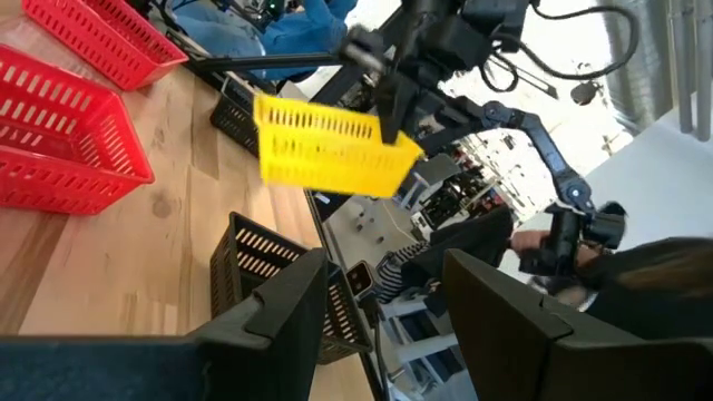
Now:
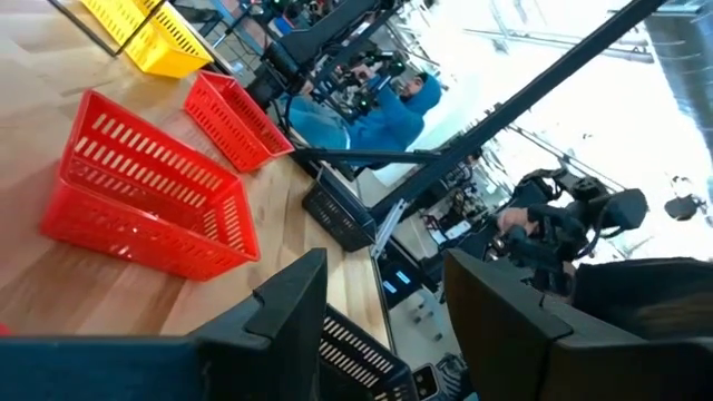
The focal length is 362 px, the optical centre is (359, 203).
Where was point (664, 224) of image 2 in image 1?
[570, 110]
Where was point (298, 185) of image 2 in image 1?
[203, 102]
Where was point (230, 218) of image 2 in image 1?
[111, 141]
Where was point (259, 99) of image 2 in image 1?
[134, 2]
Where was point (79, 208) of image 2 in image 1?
out of view
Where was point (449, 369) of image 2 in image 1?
[390, 265]
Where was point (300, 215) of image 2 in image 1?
[210, 133]
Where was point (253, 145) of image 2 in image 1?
[132, 55]
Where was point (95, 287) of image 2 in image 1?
out of view
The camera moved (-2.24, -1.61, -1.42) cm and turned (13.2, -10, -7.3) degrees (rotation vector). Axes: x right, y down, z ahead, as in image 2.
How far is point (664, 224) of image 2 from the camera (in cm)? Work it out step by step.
In image 1: (570, 110)
Lens distortion: small
Without the rotation = (570, 110) rotated by (-13.2, 10, 7.3) degrees = (664, 223)
Disparity in y = 223 - 224 = -1 px, too small to triangulate
Estimated depth: about 295.3 cm
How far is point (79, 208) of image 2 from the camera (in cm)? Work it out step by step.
In image 1: out of view, so can't triangulate
Estimated depth: about 22.0 cm
